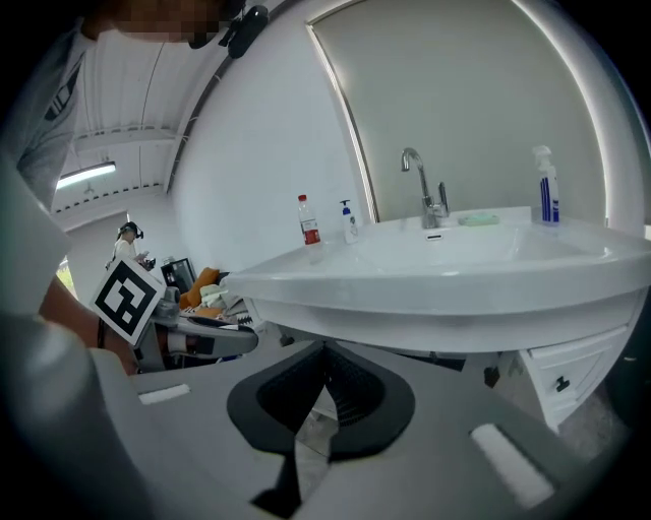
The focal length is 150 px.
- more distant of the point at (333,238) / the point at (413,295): The point at (333,238)
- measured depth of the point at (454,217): 17 inches
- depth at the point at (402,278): 6 inches
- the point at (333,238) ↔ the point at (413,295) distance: 24 inches
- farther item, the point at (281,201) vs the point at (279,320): The point at (281,201)
